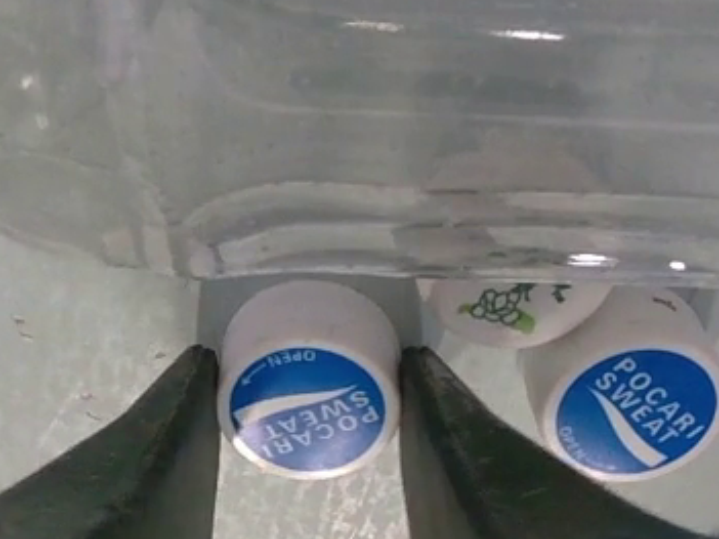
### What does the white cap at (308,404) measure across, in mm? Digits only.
26

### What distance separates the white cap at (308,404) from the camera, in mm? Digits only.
129

